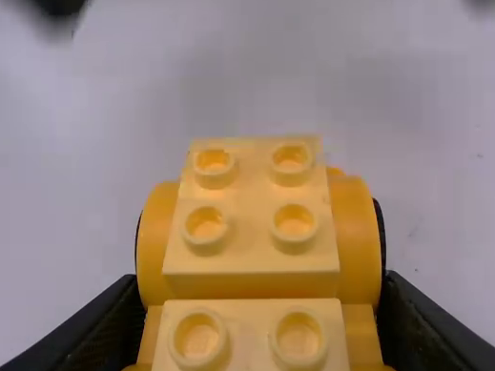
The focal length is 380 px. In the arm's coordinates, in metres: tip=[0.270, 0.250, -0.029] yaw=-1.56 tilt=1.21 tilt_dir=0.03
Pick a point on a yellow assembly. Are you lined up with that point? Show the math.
Yellow assembly: pixel (253, 253)
Going straight down, the gripper lands at: (258, 294)
Error right in the picture ≈ 0.000 m
Error up in the picture ≈ -0.003 m
Picture right, in the arm's axes = (cos(yaw), sin(yaw)) = (cos(-1.56), sin(-1.56)) = (0.011, -1.000)
Picture up, in the arm's axes = (-sin(yaw), cos(yaw)) = (1.000, 0.011)
Move = error right × picture right + error up × picture up = 0.000 × (0.011, -1.000) + (-0.003) × (1.000, 0.011) = (-0.003, 0.000) m
New position = tip + move = (0.270, 0.250) + (-0.003, 0.000) = (0.267, 0.250) m
Length of the move = √((-0.003)² + 0.000²) = 0.003 m
Lined up (within 0.02 m)? 0.003 < 0.02, so yes
